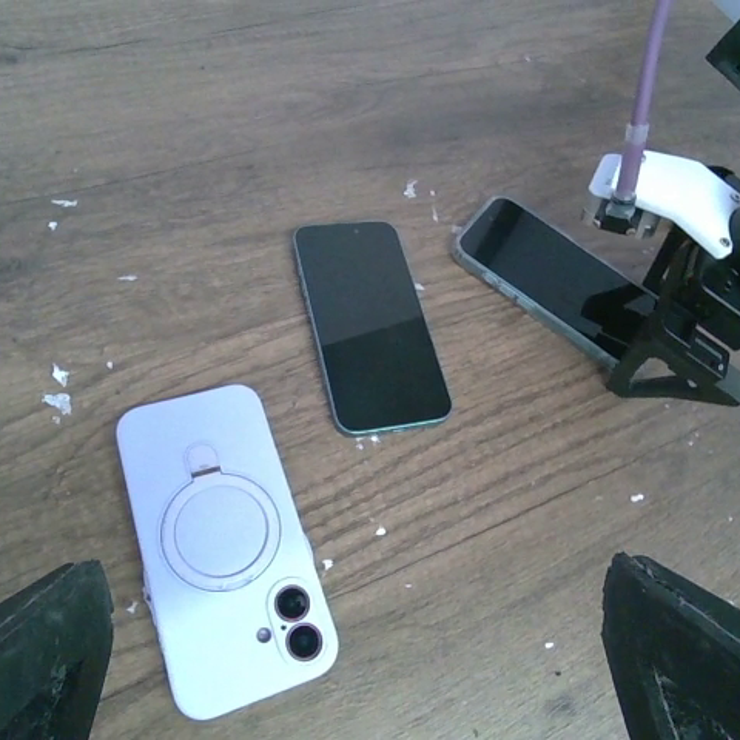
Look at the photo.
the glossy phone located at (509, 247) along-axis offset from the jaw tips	346 mm
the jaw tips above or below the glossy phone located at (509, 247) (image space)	Below
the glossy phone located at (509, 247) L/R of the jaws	Right
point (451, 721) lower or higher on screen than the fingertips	Lower
